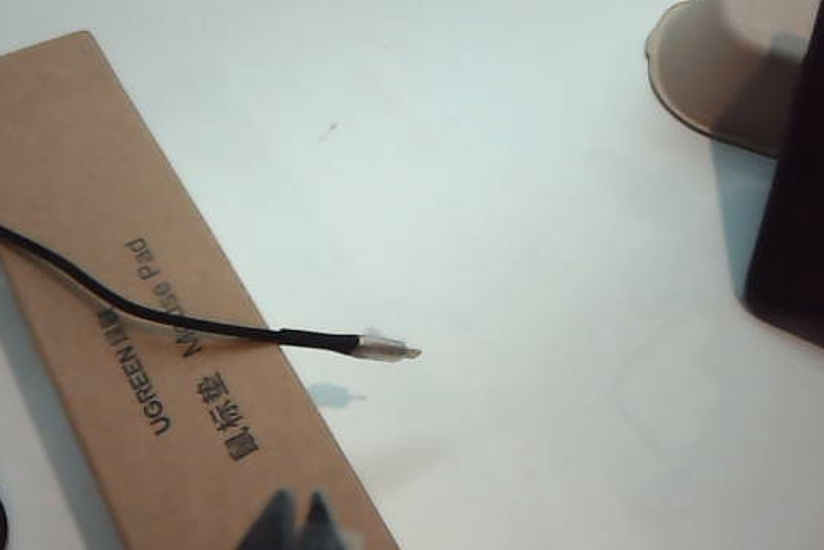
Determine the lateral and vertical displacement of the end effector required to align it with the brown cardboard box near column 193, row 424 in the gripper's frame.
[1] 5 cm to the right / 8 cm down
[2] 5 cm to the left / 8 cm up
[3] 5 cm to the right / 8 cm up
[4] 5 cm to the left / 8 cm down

[4] 5 cm to the left / 8 cm down

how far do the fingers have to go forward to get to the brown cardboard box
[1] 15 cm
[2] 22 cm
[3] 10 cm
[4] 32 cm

[3] 10 cm

